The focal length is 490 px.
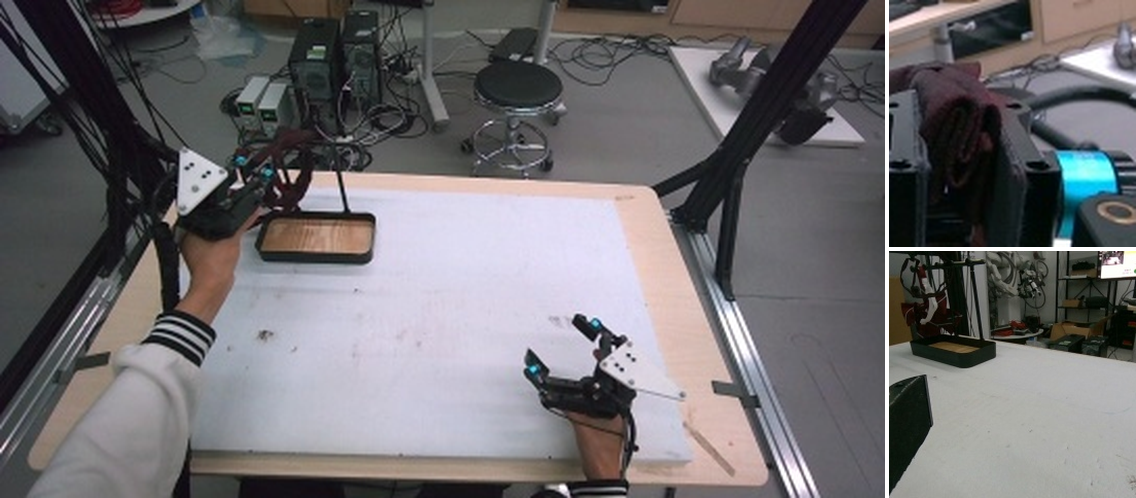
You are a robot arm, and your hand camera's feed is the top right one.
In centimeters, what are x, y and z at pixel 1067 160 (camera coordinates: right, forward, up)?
(0.9, 9.1, -0.7)

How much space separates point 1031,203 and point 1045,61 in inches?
114.44

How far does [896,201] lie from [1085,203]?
0.030m

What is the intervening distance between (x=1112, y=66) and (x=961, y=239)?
104.54 inches

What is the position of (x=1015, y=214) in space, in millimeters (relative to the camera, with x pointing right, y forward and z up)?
(0, 86, -16)

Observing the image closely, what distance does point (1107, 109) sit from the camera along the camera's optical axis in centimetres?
231.7

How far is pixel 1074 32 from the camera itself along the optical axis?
3.103 meters

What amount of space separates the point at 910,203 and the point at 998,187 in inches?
0.84

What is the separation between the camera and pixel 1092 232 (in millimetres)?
72

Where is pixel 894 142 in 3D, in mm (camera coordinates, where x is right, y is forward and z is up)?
(-21, 87, -4)

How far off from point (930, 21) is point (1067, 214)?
1.411 metres

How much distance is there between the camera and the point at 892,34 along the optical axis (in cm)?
134.4

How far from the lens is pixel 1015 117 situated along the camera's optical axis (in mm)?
108

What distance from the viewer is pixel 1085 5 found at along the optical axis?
10.121ft

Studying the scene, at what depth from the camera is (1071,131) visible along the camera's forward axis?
7.073ft

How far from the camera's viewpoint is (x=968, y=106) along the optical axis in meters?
0.107

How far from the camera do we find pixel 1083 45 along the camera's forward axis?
315.7 cm
